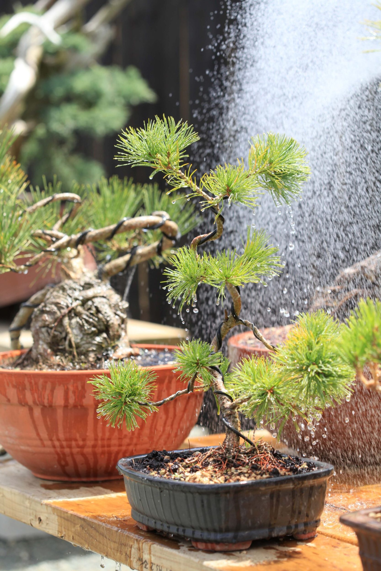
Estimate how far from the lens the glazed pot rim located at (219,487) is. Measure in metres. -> Roughly 0.862 metres.
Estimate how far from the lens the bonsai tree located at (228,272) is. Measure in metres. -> Roughly 0.902 metres.
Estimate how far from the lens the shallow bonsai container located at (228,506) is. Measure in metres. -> Roughly 0.869 metres.
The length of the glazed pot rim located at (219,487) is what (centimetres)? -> Roughly 20.2 centimetres.
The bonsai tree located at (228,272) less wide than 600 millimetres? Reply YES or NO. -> YES.
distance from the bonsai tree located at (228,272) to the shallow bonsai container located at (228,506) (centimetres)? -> Roughly 22.2 centimetres.
